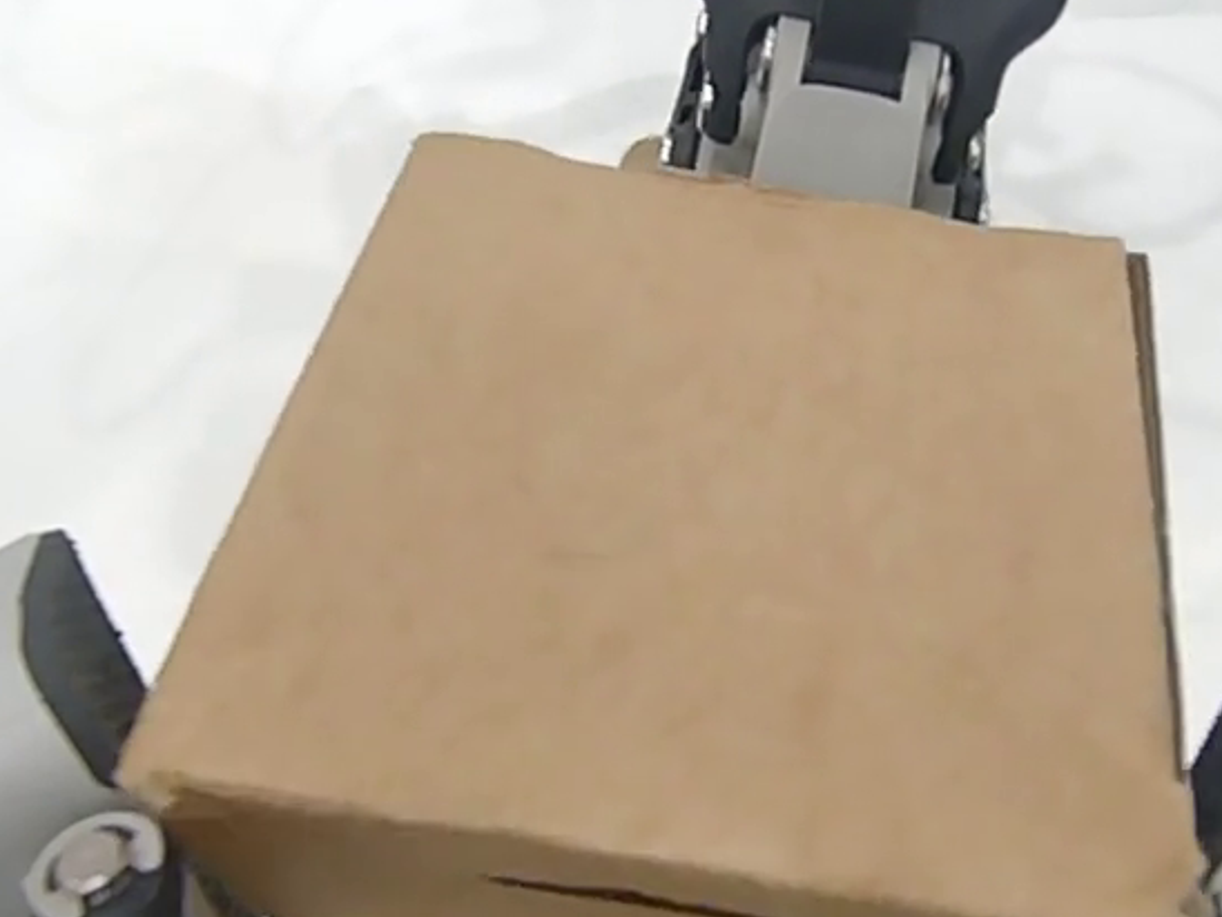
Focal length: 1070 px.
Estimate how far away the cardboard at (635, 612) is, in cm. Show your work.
Real size: about 8.3 cm
Edge pixels: (222, 546), (1175, 699)
Size in the image = sqrt((1175 - 222)^2 + (699 - 546)^2) = 965 px
Distance from the camera = focal length * real size / size in the image = 1070 * 8.3 / 965 = 9.2 cm
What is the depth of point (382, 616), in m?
0.090
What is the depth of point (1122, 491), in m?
0.101
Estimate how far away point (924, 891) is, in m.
0.078
